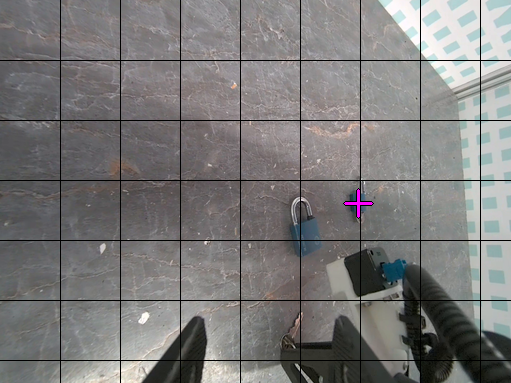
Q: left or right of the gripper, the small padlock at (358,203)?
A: right
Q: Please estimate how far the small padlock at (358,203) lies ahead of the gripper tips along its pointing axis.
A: 247mm
